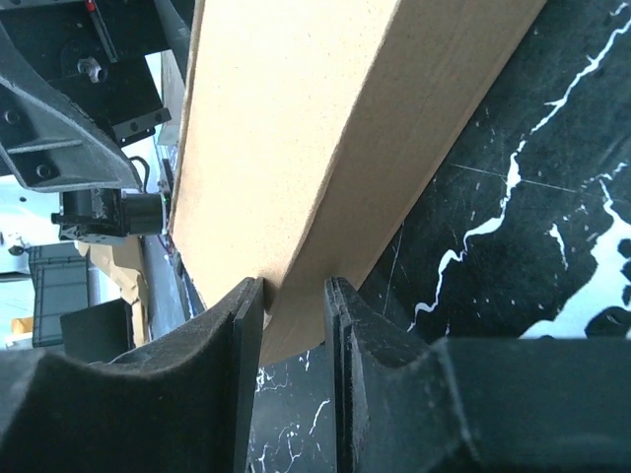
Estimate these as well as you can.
Is the spot at pixel (522, 101) more remote from the camera than the spot at pixel (200, 157)?

no

Now find how far the spot at pixel (41, 52) is from the spot at pixel (325, 190).

21.1 cm

Guess how far the spot at pixel (300, 441) is from the lens.

24.4 cm

Compared with the spot at pixel (325, 190), is the spot at pixel (111, 133) farther from the camera?

yes

